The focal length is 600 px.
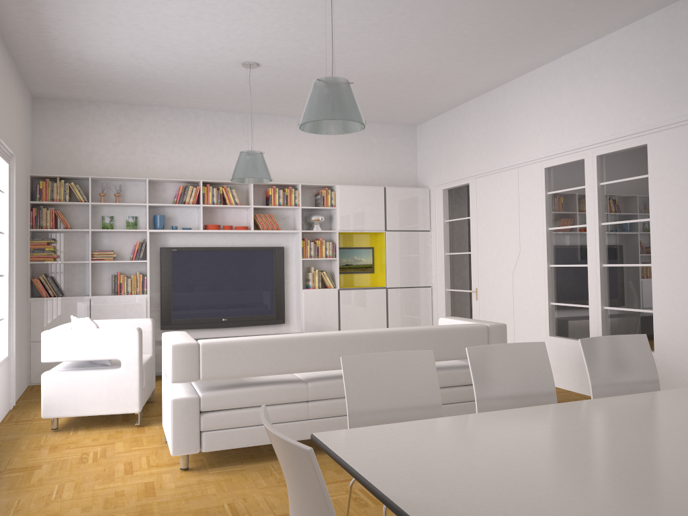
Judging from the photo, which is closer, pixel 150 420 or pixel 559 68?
pixel 150 420

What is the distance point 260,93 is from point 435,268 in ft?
11.6

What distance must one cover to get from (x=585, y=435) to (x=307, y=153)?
22.9 feet

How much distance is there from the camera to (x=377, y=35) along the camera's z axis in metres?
5.61

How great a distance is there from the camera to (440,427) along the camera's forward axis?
7.39 ft

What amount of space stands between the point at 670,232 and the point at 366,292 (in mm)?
4300

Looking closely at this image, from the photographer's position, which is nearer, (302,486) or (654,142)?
(302,486)

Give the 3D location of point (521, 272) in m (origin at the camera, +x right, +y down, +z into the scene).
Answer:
(2.06, 0.31, 6.93)

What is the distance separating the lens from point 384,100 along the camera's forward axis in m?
7.84

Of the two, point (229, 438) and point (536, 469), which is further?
point (229, 438)

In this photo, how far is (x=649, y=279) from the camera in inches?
209

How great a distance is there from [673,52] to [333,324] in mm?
5174

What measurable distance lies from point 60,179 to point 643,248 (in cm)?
654

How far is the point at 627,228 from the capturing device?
5.54 meters

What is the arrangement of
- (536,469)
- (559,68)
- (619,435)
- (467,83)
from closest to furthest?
(536,469) < (619,435) < (559,68) < (467,83)

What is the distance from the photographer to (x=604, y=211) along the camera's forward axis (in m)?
5.80

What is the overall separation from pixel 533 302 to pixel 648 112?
2.40m

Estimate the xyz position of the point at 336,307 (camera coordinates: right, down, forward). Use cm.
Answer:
(-10, 87, 833)

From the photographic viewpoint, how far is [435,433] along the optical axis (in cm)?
218

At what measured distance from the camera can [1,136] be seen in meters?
5.40

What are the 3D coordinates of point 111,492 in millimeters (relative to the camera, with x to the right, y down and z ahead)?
(-1399, 1486, 3580)

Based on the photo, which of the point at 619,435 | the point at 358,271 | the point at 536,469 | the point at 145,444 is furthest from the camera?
the point at 358,271

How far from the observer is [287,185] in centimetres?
835
